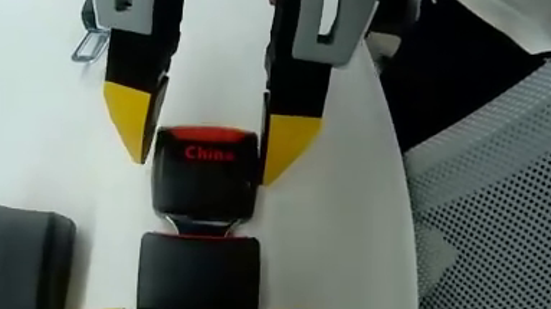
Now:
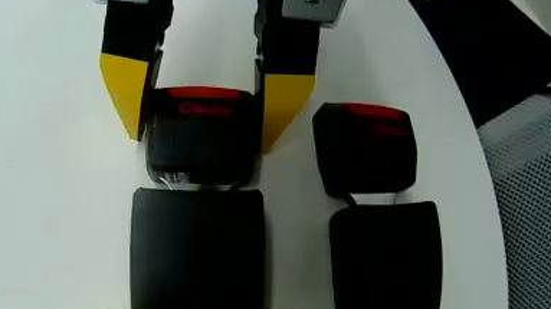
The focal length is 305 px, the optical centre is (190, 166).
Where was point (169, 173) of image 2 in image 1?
moved
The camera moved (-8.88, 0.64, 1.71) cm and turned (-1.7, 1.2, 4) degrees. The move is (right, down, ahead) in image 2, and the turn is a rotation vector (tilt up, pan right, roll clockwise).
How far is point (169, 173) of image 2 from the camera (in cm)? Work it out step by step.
Same point in image 1: it moved, so can't triangulate
Depth by eye ≈ 12.7 cm
